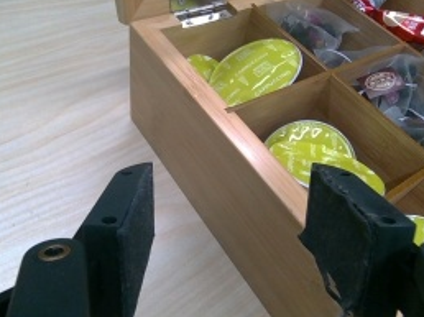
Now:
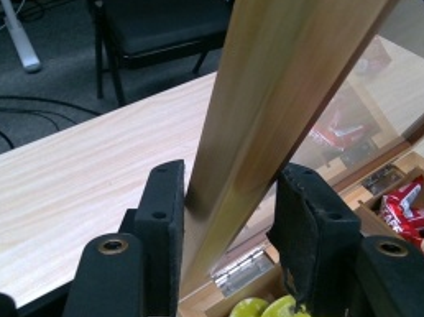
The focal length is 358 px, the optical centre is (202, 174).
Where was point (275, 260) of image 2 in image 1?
[237, 10]
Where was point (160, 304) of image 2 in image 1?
on the gripper
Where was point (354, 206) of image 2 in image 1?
out of view
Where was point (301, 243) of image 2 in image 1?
on the gripper
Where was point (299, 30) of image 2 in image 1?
out of view
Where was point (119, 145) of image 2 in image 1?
out of view
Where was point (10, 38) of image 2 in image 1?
out of view
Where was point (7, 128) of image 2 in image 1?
out of view
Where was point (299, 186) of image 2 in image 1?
on the gripper
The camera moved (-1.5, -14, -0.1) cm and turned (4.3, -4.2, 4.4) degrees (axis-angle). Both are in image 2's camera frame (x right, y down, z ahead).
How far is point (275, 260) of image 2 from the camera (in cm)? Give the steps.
Match in image 1: (237, 10)
Lens distortion: small
Corrected for the turn = (237, 10) rotated by (-4.3, 4.2, -4.4) degrees = (251, 37)
Shift in y = 37 - 260 = -223 px
Pixels from centre = 37 - 174 = -137 px
Depth = (focal length * move down - pixels from centre * move ahead) / shift = (358 * (-14) - (-137) * (-0.1)) / (-223) = (-5012 - 13.7) / (-223) = -5025.7 / (-223) = 22.5 cm
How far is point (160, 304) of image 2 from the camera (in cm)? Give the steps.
Match in image 1: it moves with the camera, so can't triangulate
Estimated depth ≈ 8.1 cm
